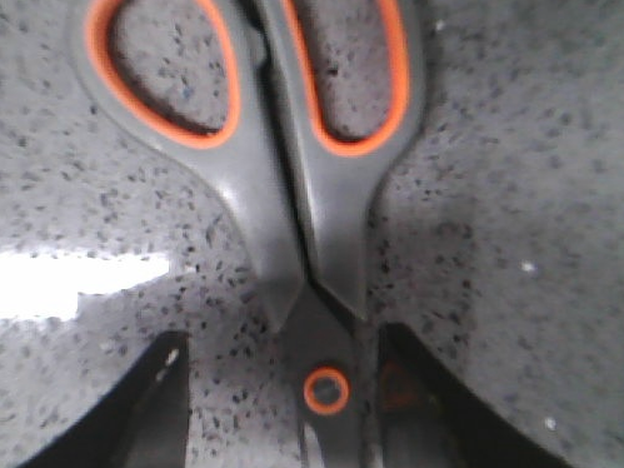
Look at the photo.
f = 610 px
The real-world distance between point x=88, y=295 and point x=413, y=83 is approximately 4 inches.
Depth-wise, of point x=588, y=278 and point x=273, y=3, the nearer is point x=273, y=3.
Taking depth into account, point x=141, y=427 and point x=588, y=278 are 5 inches apart.
Judging by eye, point x=88, y=295 is 6 inches from the camera.
The distance between the lens and point x=141, y=427 is 3 inches.
Measured from the camera, point x=116, y=34 is 5 inches away.
